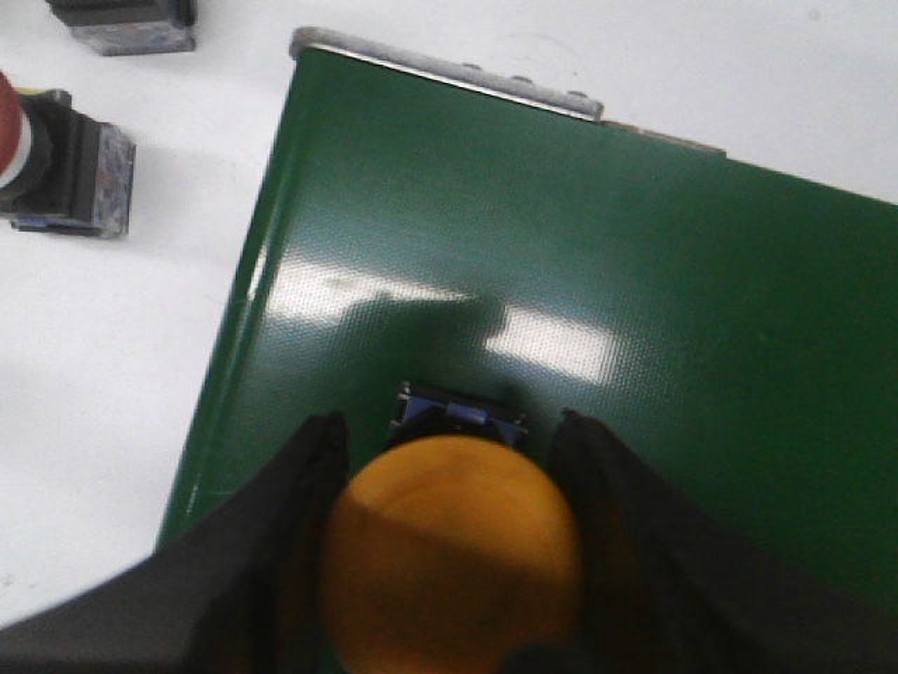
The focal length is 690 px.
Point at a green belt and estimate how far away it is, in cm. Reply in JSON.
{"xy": [630, 281], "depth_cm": 17.0}
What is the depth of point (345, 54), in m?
0.170
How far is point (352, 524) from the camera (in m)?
0.100
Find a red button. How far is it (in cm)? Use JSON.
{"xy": [49, 148], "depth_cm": 18.9}
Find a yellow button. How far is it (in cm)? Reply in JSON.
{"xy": [449, 556], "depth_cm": 9.6}
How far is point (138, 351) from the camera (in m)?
0.237
